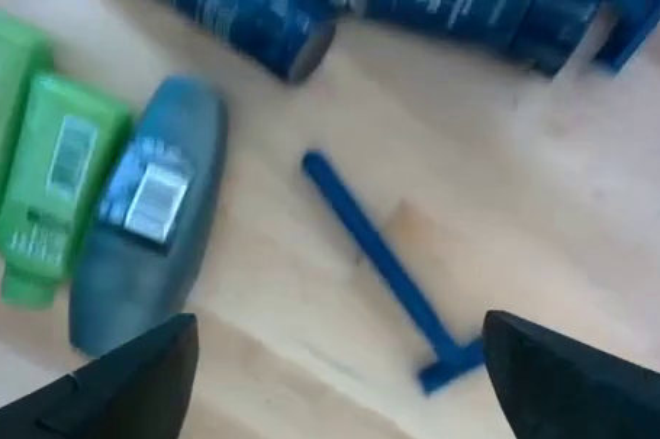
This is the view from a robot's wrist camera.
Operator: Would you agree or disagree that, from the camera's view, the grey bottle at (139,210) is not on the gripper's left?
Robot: disagree
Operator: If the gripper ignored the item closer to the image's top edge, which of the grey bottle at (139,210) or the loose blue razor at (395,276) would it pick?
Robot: the loose blue razor
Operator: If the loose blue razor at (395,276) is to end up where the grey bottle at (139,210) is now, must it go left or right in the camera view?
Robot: left
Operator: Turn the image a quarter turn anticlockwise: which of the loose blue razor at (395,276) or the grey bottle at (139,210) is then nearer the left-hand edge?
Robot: the grey bottle
